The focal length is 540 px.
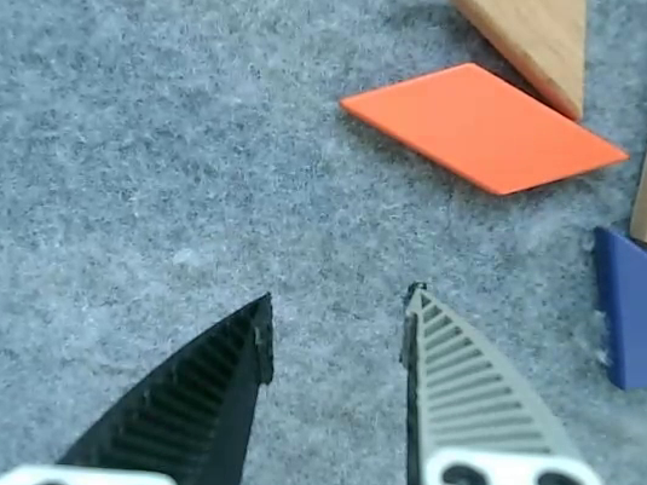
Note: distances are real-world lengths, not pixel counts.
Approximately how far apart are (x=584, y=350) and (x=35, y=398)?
0.161 m

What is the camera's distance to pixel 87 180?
150mm

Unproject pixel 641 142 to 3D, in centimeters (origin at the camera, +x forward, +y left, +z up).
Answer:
(15.0, -8.5, 2.7)

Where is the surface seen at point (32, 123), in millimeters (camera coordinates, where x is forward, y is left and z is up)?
(147, 80, 32)

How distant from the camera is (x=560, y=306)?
0.158 meters

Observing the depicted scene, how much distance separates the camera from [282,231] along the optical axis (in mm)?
154

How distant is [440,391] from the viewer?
95 millimetres

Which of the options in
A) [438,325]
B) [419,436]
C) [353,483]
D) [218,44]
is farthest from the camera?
[353,483]

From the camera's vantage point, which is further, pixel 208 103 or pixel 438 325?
pixel 208 103

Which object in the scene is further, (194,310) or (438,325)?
(194,310)

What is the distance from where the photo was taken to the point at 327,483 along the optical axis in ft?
0.550

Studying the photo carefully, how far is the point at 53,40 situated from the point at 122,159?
35mm

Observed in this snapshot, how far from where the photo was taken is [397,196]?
0.152 m

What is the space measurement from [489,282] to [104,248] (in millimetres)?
109

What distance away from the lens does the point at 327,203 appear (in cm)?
15.3

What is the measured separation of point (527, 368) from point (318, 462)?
0.222ft

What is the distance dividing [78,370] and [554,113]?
0.150 m

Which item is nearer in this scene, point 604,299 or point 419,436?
point 419,436

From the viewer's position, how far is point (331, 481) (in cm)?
16.8

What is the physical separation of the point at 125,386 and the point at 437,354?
0.101 m

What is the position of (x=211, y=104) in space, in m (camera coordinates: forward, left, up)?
(0.147, 0.031, 0.038)

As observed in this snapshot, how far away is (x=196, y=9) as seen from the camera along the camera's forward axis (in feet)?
0.466

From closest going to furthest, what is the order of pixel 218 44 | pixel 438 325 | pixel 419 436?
pixel 419 436 < pixel 438 325 < pixel 218 44
